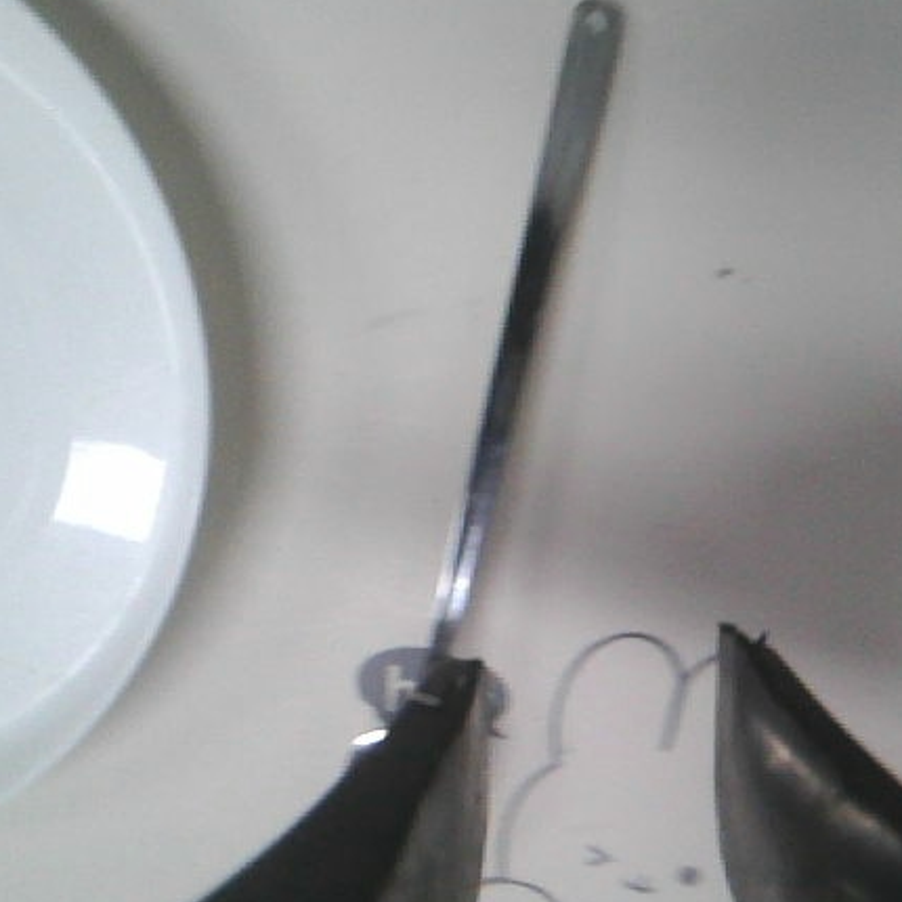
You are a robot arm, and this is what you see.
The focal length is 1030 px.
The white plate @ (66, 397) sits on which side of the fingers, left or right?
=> Left.
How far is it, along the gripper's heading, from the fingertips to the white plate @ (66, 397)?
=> 95 millimetres.
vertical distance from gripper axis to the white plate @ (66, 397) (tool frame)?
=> Up: 10 millimetres.
